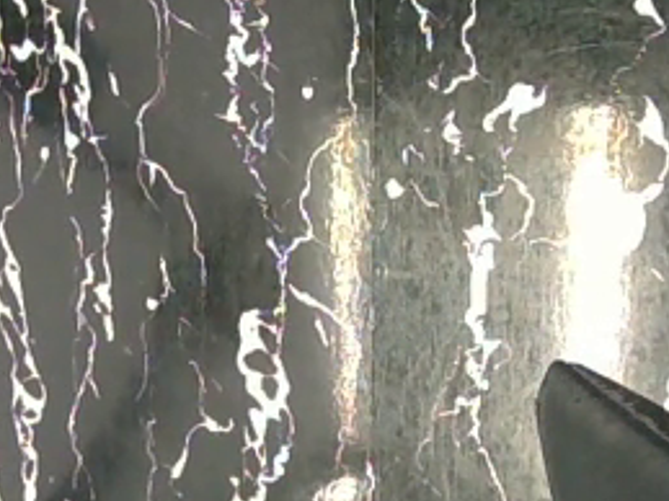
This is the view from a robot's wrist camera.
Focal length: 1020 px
Input: Along the viewing direction, how far away is the spot at pixel (494, 386) (millimeters)?
Output: Roughly 342 millimetres.
Input: is the spot at pixel (667, 293) nearer to camera compared to the spot at pixel (288, 145)
Output: Yes.
Input: Depth estimate for the spot at pixel (597, 125), please. (Unit: millimeters)
Output: Roughly 306 millimetres.
Input: What depth would a depth sensor at the camera report for the spot at pixel (275, 264) (millimeters)?
Output: Roughly 389 millimetres.
